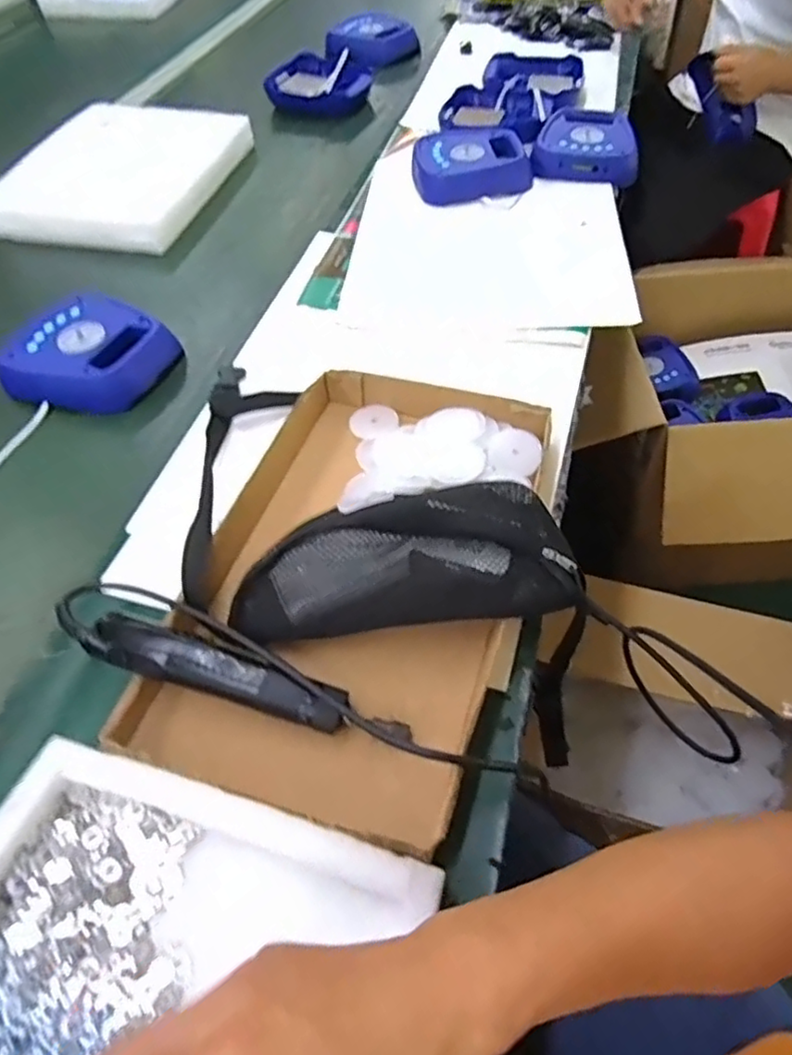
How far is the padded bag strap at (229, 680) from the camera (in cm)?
48.1
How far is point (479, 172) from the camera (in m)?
0.973
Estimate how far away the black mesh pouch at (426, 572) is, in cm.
52.8
